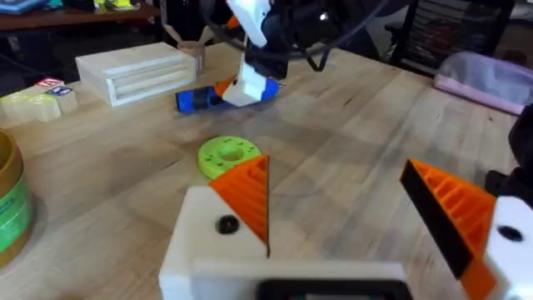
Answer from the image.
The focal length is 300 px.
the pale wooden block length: 23.8 centimeters
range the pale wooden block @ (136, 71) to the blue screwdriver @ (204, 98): 14.6 centimeters
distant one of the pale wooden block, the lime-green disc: The pale wooden block
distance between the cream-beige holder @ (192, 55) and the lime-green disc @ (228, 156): 31.6 centimeters
